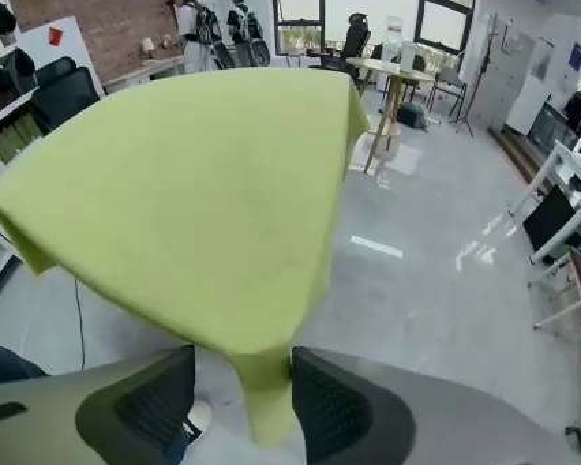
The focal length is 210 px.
Operator: So which is further, pixel x=408, y=360 or pixel x=412, y=152?
Robot: pixel x=412, y=152
Operator: the depth at pixel x=344, y=319? Roughly is fine.
Robot: 1.3 m
Operator: distance from camera to pixel x=75, y=93? Roughly is fine.
Robot: 1.2 m
Operator: dist pixel x=87, y=75 to pixel x=344, y=319? Roughly is fine.
Robot: 3.4 m
Operator: Can you tell how far pixel x=420, y=284 is from the camera? Roughly is fine.
Robot: 1.5 m
Operator: Tell me the distance from the viewpoint to pixel x=87, y=75. Roughly is fine.
Robot: 1.3 m
